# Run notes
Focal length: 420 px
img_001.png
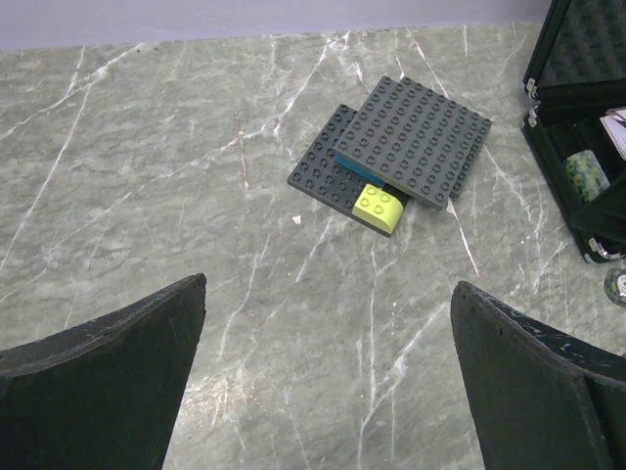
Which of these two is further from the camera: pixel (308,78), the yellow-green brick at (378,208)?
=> It's pixel (308,78).
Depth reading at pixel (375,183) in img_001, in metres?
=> Somewhere near 0.472 metres.
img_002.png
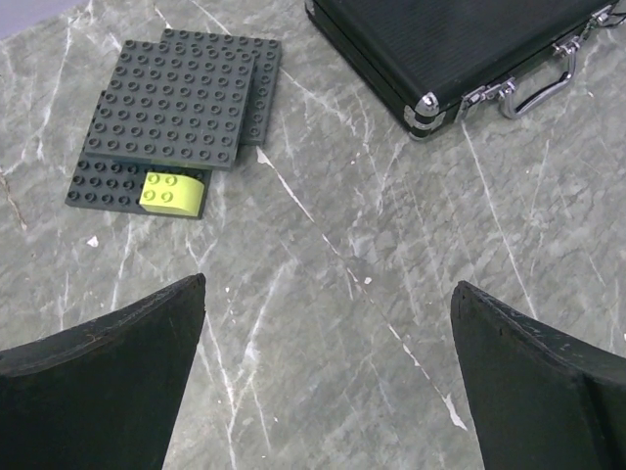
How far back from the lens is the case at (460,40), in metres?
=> The depth is 0.391 metres.
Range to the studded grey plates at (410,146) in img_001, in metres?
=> Depth: 0.448 metres.
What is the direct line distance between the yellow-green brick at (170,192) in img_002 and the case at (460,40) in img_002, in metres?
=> They're about 0.305 metres apart.
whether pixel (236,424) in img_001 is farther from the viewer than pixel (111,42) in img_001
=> No.
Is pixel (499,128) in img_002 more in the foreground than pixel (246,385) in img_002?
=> No.
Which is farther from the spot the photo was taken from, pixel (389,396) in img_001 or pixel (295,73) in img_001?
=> Pixel (295,73) in img_001, by depth.
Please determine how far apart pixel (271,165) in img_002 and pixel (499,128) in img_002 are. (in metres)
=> It's about 0.243 metres.
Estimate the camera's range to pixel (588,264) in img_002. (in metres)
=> Close to 0.386 metres.
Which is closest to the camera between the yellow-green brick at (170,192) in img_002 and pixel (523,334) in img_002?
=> Pixel (523,334) in img_002, by the look of it.
